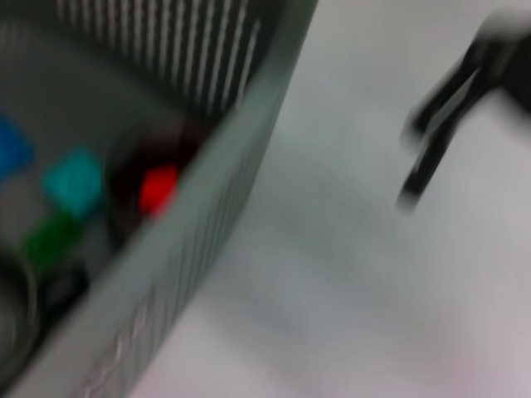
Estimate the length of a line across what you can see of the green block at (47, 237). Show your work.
True span ≈ 2.4 cm
Opposite edges: (39, 227), (63, 256)
Span in the image = sqrt((63 - 39)^2 + (256 - 227)^2) = 38 px
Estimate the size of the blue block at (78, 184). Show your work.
True span ≈ 4.1 cm
Opposite edges: (57, 163), (99, 205)
Span in the image = sqrt((99 - 57)^2 + (205 - 163)^2) = 59 px
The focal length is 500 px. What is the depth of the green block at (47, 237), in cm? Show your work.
Depth = focal length * true span / span in the image = 500 * 2.4 / 38 = 31.6 cm
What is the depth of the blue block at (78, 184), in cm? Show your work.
Depth = focal length * true span / span in the image = 500 * 4.1 / 59 = 34.7 cm
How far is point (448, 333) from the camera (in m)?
0.34
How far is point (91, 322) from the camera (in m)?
0.14
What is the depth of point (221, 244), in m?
0.31
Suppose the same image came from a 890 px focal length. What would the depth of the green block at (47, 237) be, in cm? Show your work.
Depth = focal length * true span / span in the image = 890 * 2.4 / 38 = 56.2 cm
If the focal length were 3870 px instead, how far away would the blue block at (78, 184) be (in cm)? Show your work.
Depth = focal length * true span / span in the image = 3870 * 4.1 / 59 = 268.9 cm
